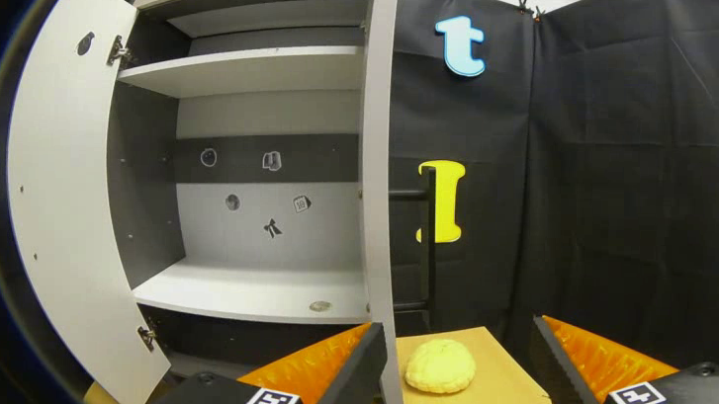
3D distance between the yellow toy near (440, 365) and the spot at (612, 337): 561 mm.
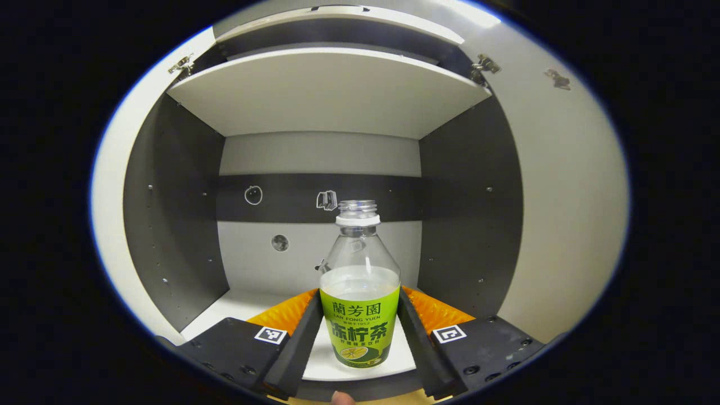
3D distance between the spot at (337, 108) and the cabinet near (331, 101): 27 mm.
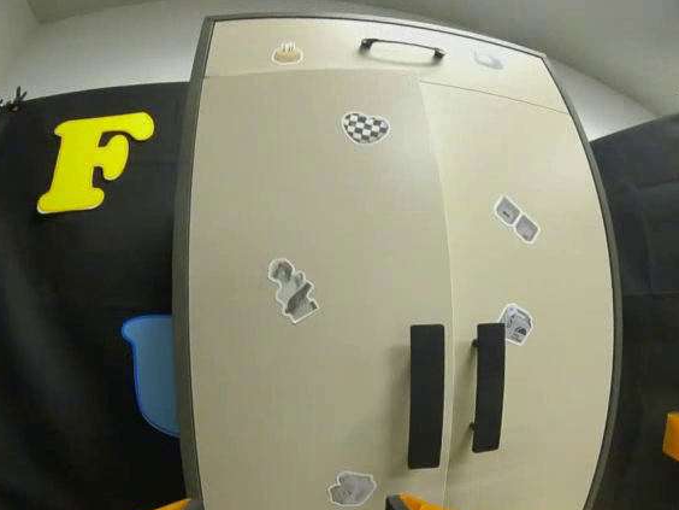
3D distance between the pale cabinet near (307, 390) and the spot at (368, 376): 55 mm.
